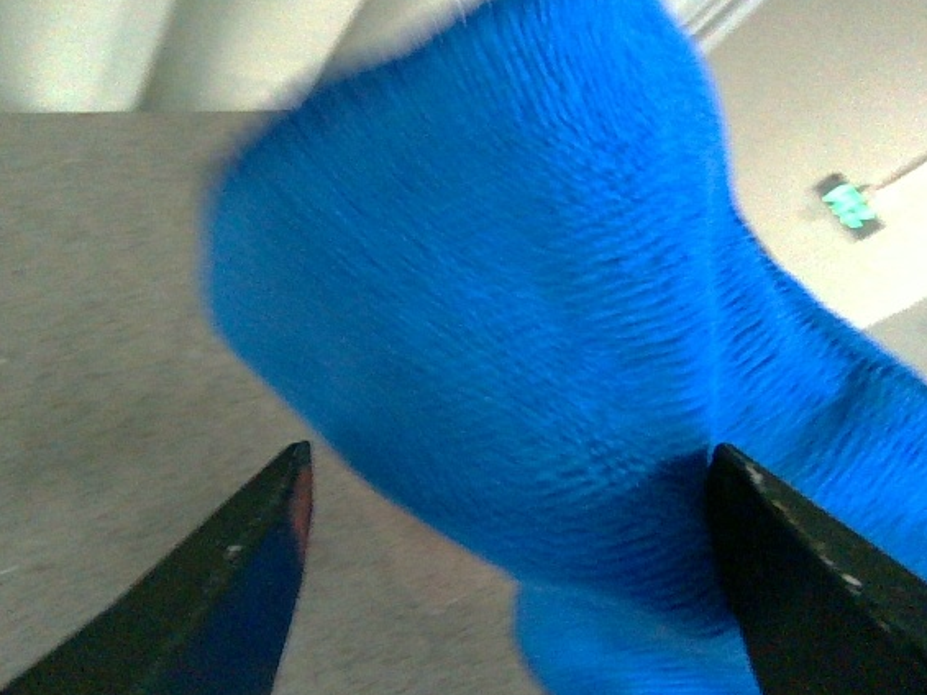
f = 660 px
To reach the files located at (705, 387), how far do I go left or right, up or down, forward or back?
The camera can't see the files from here.
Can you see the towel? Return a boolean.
True
